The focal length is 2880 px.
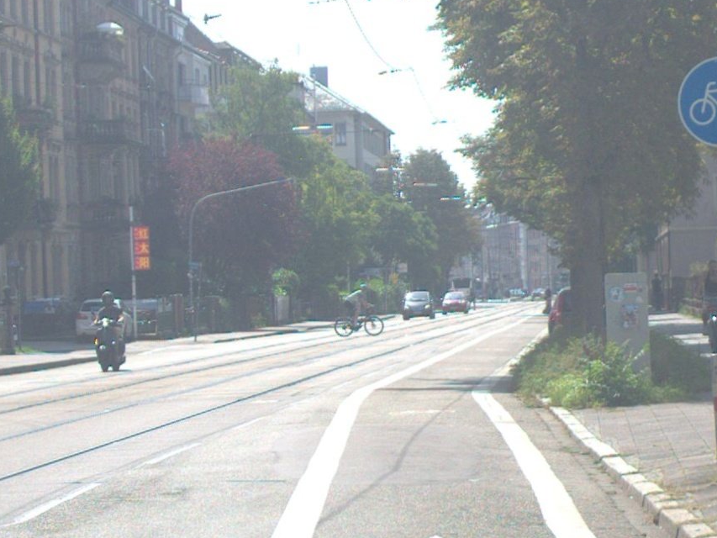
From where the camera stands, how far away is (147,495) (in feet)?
69.1

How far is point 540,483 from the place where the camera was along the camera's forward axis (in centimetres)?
2204

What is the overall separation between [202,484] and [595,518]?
3.90 meters

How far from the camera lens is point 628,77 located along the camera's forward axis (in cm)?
4007

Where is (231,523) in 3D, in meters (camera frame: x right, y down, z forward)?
(-0.82, 1.63, 18.60)

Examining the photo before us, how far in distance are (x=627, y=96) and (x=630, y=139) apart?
2.00 ft

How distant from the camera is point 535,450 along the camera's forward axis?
25.6m

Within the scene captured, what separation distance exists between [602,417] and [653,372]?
358 cm

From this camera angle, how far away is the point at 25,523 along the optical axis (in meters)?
19.2

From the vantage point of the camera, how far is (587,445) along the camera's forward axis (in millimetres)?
26625

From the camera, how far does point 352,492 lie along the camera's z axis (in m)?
21.0

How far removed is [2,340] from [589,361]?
1539 inches

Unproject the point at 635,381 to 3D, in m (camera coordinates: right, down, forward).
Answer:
(3.22, 1.30, 33.58)

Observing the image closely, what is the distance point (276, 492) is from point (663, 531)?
12.1 ft

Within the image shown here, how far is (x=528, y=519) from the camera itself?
18.9 metres

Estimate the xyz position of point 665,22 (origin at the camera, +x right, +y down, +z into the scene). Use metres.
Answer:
(4.09, -3.27, 38.45)

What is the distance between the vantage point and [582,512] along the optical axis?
64.7 ft
